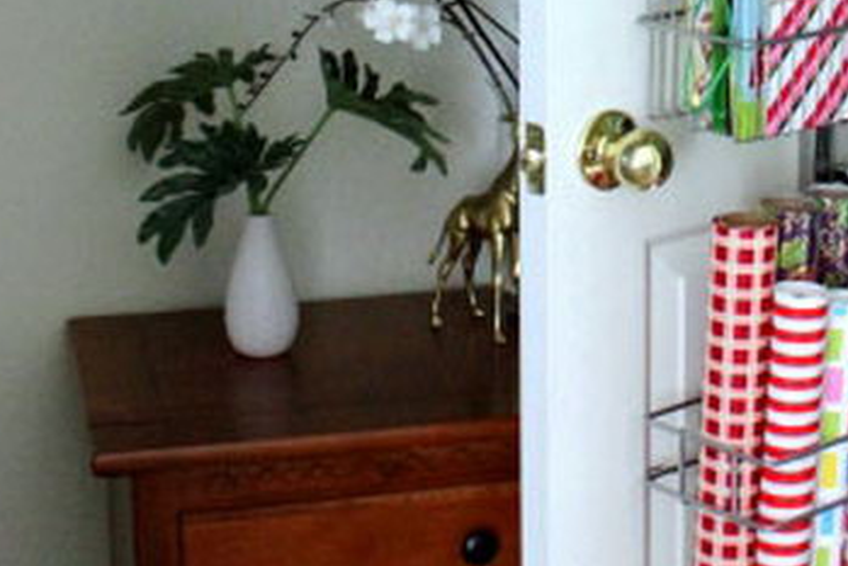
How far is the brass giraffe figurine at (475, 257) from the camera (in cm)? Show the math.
Edge pixels: (511, 153), (503, 341)
Actual size ≈ 20.1 cm
Apparent size = sqrt((511 - 503)^2 + (341 - 153)^2) = 188 px
Focal length ≈ 2430 px
Depth = focal length * actual size / apparent size = 2430 * 20.1 / 188 = 259.8 cm
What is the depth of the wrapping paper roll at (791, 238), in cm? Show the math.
Edge pixels: (793, 196), (797, 281)
Actual size ≈ 7.9 cm
Apparent size = sqrt((797 - 793)^2 + (281 - 196)^2) = 85 px
Depth = focal length * actual size / apparent size = 2430 * 7.9 / 85 = 225.8 cm
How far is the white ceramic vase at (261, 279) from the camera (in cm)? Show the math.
Edge pixels: (261, 214), (261, 361)
Actual size ≈ 15.3 cm
Apparent size = 361 - 214 = 147 px
Depth = focal length * actual size / apparent size = 2430 * 15.3 / 147 = 252.9 cm
